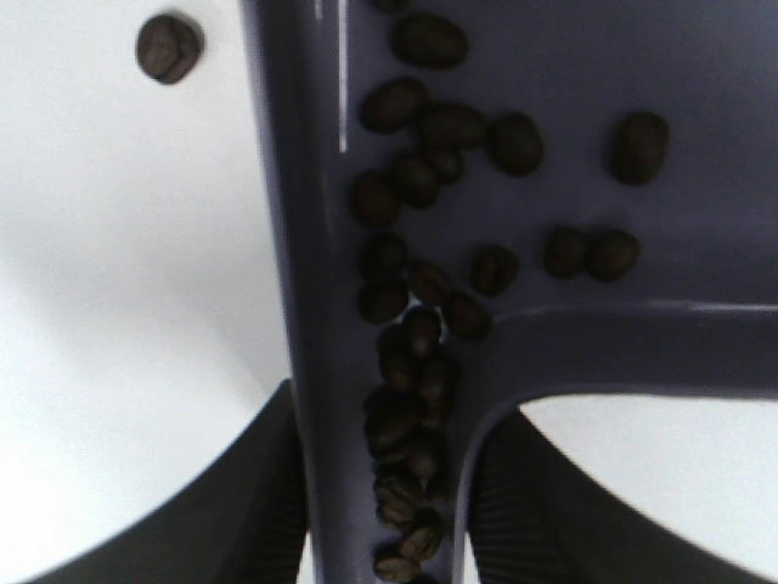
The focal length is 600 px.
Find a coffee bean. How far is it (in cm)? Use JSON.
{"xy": [428, 41], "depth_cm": 9.1}
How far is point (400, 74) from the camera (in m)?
0.096
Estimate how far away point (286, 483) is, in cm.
9.1
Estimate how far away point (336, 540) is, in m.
0.126
